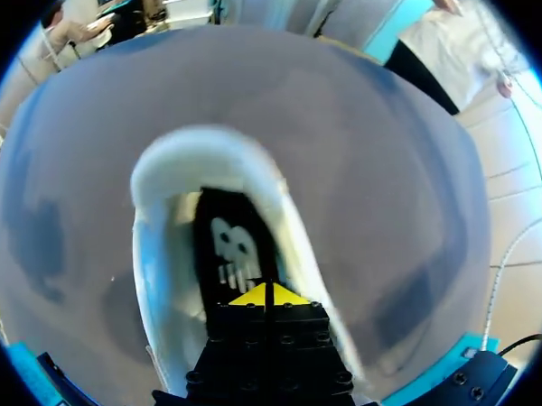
The range from the camera to the spot at (345, 295) is 16.8 centimeters.
The spot at (367, 241) lies at roughly 18.4 centimeters from the camera.
Seen from the camera, the spot at (303, 96) lies further off than the spot at (133, 137) by about 4.9 centimeters.
